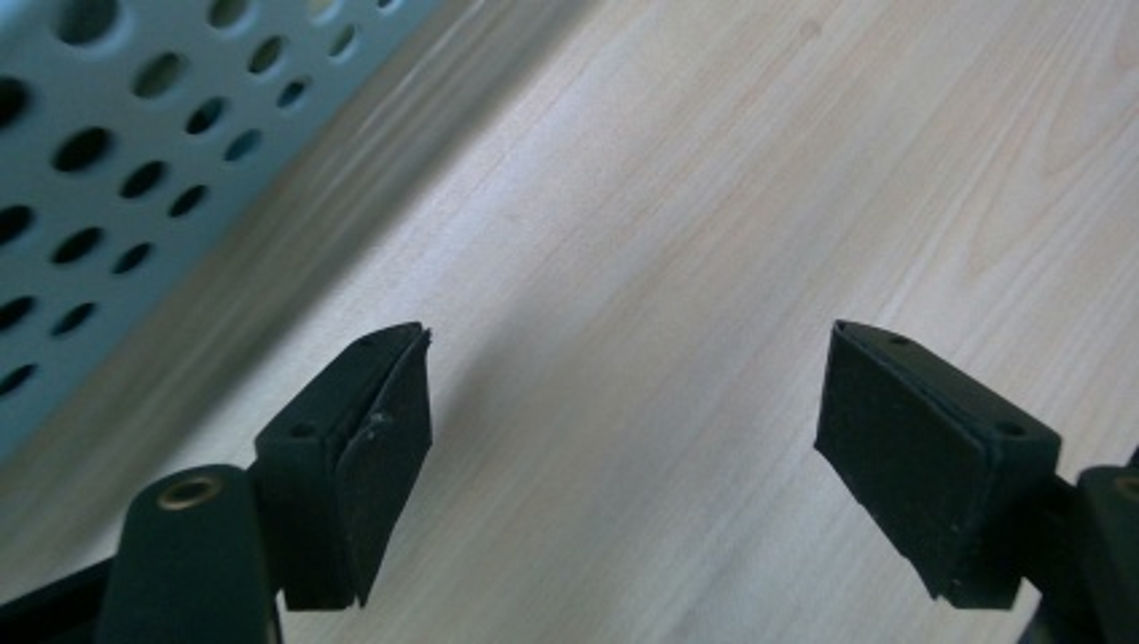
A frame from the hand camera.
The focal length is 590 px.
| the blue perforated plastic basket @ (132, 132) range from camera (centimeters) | 8.8 |
